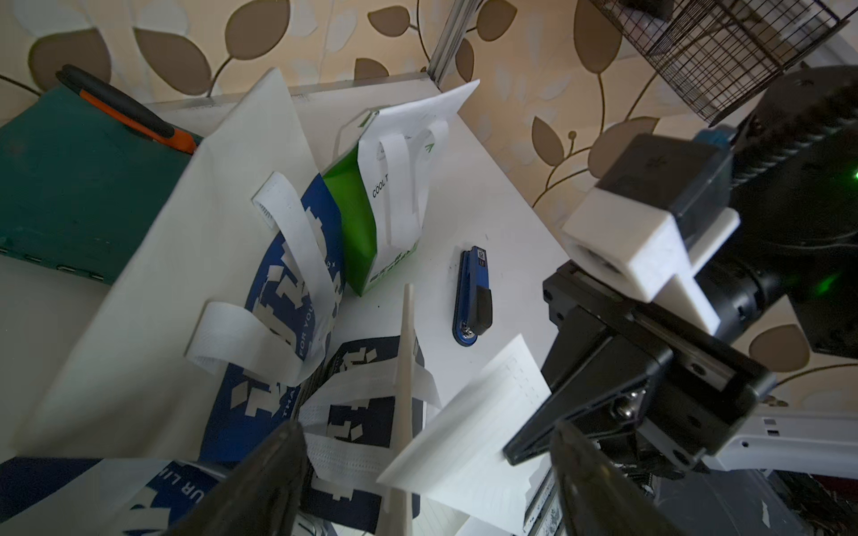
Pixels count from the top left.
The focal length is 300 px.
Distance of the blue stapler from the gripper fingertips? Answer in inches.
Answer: 13.6 inches.
